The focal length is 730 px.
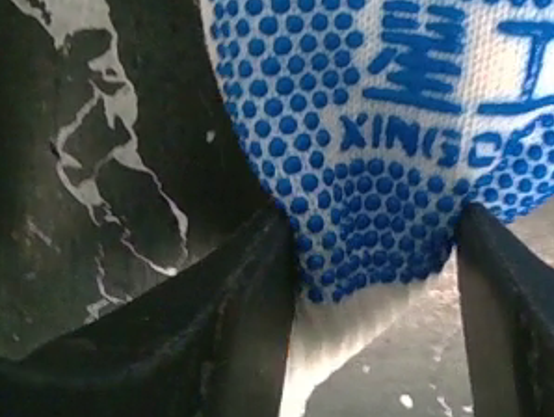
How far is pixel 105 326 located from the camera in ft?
0.291

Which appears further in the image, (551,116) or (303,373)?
(303,373)

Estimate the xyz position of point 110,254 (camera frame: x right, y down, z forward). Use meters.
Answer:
(-0.037, 0.010, 0.172)

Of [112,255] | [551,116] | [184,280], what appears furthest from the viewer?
[112,255]

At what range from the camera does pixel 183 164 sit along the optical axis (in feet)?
0.544

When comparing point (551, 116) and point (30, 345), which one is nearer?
point (551, 116)

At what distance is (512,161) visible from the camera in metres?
0.128

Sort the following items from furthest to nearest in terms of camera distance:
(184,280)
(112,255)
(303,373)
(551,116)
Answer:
(112,255), (303,373), (551,116), (184,280)

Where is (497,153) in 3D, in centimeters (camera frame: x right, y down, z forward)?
(3.9, -1.0, 12.7)

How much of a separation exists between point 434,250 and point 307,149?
1.25 inches

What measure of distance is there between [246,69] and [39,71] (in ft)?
0.183

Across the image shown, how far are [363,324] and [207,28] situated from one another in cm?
6.3

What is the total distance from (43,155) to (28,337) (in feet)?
0.142

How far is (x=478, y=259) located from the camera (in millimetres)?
114

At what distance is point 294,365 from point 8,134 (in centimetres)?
7.7

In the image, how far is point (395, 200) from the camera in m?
0.130

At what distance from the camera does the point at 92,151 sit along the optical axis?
0.164m

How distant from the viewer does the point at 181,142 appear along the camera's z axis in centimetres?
16.4

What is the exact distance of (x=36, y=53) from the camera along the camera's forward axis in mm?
156

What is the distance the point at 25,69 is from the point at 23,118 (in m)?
0.010

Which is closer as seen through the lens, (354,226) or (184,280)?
(184,280)

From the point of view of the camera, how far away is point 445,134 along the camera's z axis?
12.4 centimetres

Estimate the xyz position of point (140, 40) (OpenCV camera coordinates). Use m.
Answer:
(-0.029, -0.036, 0.156)
